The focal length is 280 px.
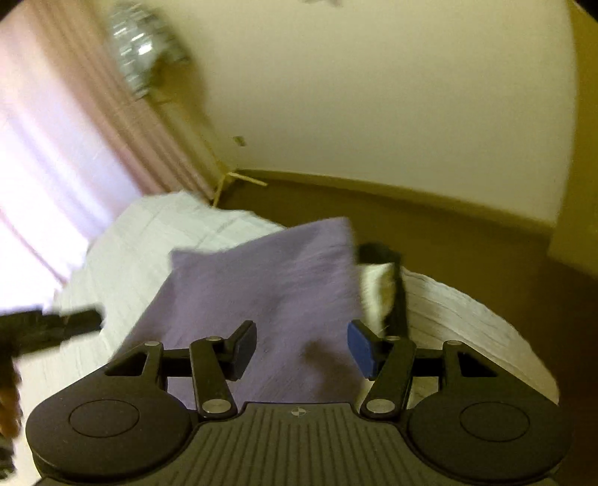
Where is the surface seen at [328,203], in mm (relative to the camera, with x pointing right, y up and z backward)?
(145, 290, -1422)

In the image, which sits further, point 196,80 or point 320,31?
point 196,80

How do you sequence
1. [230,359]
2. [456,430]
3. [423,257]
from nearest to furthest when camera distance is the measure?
[456,430]
[230,359]
[423,257]

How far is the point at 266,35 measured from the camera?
91.7cm

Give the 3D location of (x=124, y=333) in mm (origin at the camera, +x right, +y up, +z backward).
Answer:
(-391, -163, -512)

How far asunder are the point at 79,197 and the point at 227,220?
1.330m

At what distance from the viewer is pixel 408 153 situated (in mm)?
1030

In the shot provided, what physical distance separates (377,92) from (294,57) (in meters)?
0.397

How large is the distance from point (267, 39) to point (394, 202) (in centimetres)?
96.3

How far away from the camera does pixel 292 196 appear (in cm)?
159.4

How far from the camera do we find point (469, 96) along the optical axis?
25.98 inches

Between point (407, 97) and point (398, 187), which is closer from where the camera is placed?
point (407, 97)

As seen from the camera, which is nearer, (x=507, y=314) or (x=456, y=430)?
(x=456, y=430)

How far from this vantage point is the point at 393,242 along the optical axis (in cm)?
110.7

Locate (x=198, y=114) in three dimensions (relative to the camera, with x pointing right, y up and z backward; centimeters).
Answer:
(-70.0, 99.4, -163.1)

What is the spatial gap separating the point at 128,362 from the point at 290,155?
63.77 inches

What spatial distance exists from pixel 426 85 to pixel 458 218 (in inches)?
22.10

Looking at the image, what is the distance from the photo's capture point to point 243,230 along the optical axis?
555mm

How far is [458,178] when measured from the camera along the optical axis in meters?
0.950

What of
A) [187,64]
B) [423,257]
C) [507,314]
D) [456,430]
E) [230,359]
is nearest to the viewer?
[456,430]

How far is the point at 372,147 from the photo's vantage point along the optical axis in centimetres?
113.3

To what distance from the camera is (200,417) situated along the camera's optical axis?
0.052 m

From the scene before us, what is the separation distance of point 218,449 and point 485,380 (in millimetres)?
67
